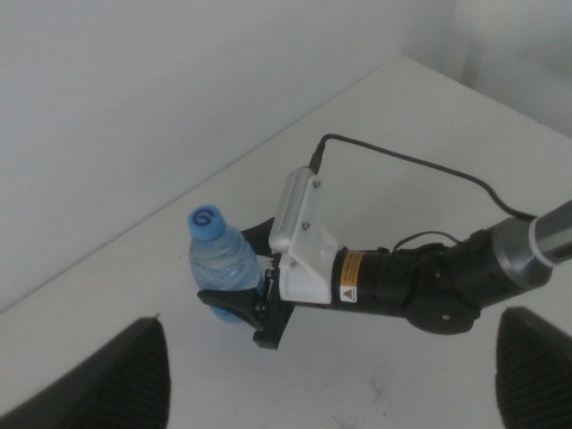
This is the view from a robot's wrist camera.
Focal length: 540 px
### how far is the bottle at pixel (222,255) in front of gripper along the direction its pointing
34.5 centimetres ahead.

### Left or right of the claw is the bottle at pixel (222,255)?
Left for the bottle at pixel (222,255).

